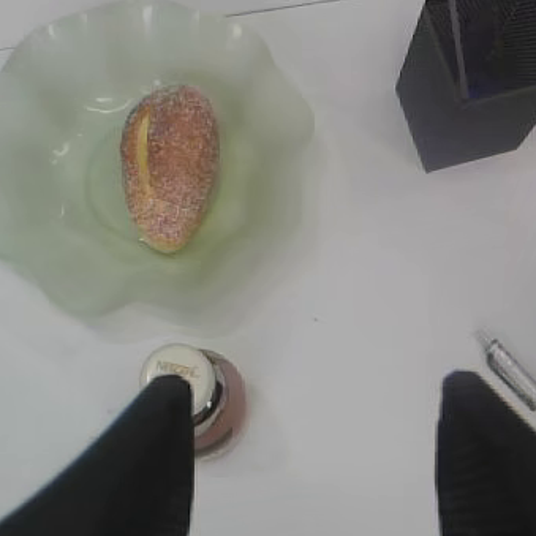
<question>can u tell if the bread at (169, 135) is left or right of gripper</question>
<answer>The answer is left.</answer>
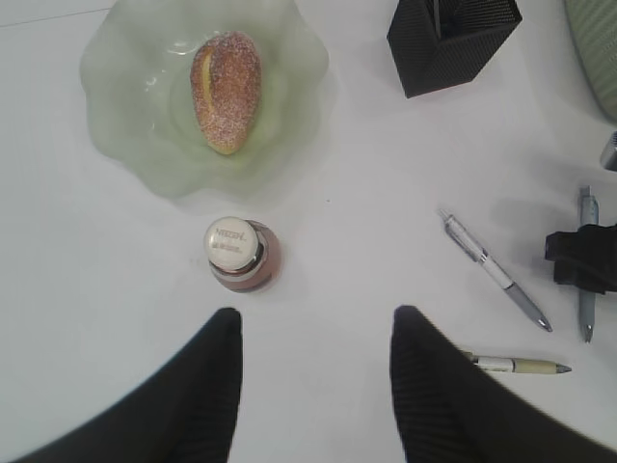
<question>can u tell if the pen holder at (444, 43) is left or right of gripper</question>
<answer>The answer is right.</answer>
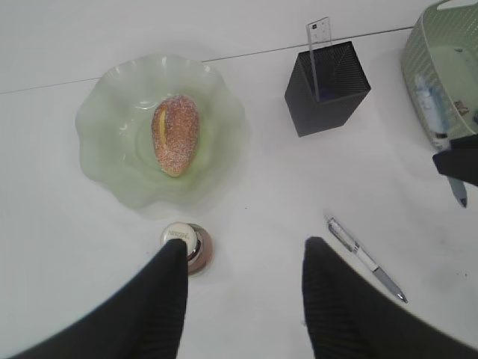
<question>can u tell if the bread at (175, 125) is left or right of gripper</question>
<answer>The answer is left.</answer>
